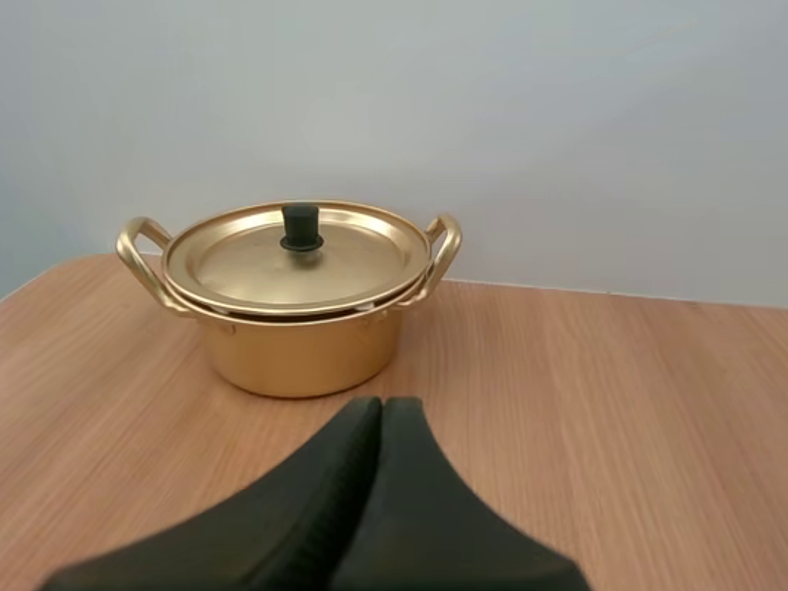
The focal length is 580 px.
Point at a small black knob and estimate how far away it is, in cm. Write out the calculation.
Pixel: (301, 217)
Edges: (301, 204), (301, 251)
Apparent size = 251 - 204 = 47 px
Physical size ~ 2.9 cm
Depth = focal length * physical size / apparent size = 580 * 2.9 / 47 = 35.8 cm
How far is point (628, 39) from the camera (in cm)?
40.9
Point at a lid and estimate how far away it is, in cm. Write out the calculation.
Pixel: (276, 261)
Edges: (163, 264), (428, 255)
Apparent size = sqrt((428 - 163)**2 + (264 - 255)**2) = 265 px
Physical size ~ 15.9 cm
Depth = focal length * physical size / apparent size = 580 * 15.9 / 265 = 34.8 cm
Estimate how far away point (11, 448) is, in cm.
30.3
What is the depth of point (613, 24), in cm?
40.5
